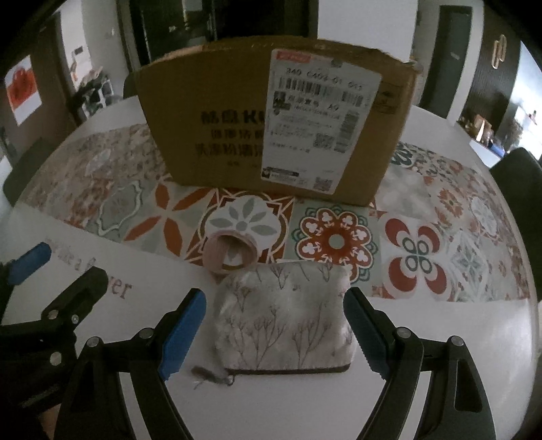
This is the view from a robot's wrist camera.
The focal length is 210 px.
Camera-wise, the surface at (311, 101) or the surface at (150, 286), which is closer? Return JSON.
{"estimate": "surface at (311, 101)"}
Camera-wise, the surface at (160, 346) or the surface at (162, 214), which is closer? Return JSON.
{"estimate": "surface at (160, 346)"}
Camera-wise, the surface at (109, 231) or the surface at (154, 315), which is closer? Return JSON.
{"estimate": "surface at (154, 315)"}
